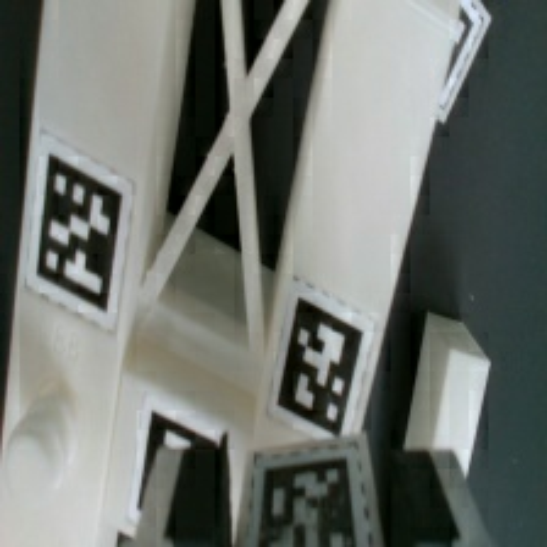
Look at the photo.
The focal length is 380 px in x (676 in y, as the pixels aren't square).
gripper opening for the square tag near [81, 211] - 2.5 cm
